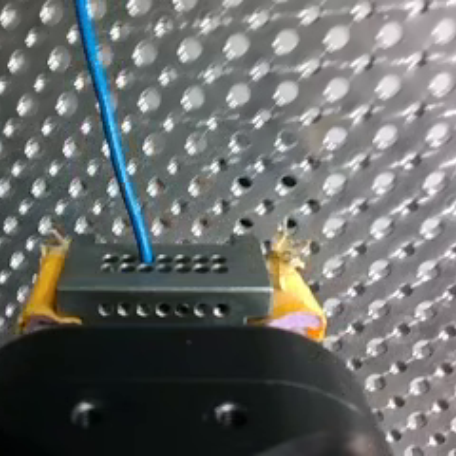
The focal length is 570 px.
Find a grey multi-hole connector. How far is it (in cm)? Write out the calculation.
Position in the image: (204, 285)
Edge pixels: (59, 280), (268, 280)
Span in the image = 268 - 59 = 209 px
Actual span ≈ 4.5 cm
Distance from the camera = focal length · actual span / span in the image = 570 · 4.5 / 209 = 12.3 cm
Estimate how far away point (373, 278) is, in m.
0.26
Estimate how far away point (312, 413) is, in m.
0.07
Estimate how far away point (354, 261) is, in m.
0.26
